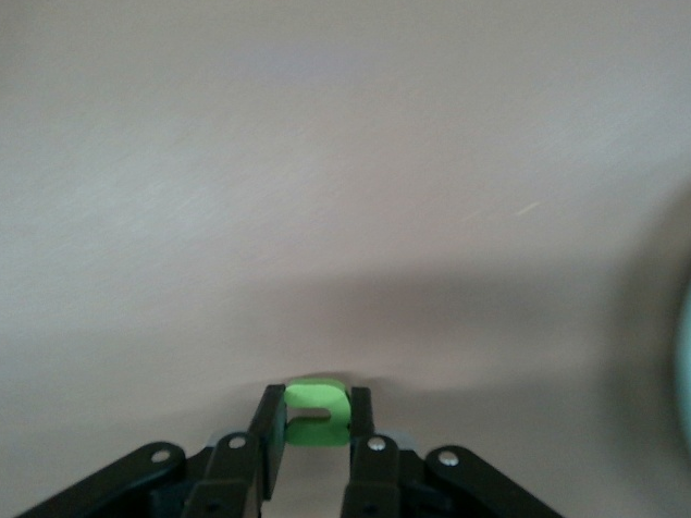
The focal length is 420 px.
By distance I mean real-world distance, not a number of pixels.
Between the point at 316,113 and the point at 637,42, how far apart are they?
138 mm

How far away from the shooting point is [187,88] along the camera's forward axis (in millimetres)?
172

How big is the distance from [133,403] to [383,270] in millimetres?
119

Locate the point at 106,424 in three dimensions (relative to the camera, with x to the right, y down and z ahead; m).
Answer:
(-0.101, 0.070, 0.176)

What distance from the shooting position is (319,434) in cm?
15.5

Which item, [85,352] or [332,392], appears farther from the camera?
[85,352]

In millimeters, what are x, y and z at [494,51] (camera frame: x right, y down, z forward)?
(62, -86, 173)

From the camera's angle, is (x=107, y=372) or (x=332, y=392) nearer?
(x=332, y=392)

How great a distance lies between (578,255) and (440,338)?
2.69 inches

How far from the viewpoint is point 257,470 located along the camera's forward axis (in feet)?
0.368

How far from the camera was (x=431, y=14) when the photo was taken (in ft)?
0.566

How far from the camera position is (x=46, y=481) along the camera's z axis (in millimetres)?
176

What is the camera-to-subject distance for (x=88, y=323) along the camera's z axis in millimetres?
175

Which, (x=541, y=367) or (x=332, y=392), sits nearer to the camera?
(x=332, y=392)

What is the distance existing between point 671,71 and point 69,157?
25.4 cm

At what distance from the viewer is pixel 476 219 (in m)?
0.175

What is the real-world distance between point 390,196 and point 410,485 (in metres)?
0.108

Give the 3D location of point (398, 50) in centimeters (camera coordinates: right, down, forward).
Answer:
(2.2, -8.6, 17.3)

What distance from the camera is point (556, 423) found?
178 millimetres

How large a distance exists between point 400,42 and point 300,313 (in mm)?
120

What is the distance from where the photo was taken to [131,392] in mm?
176
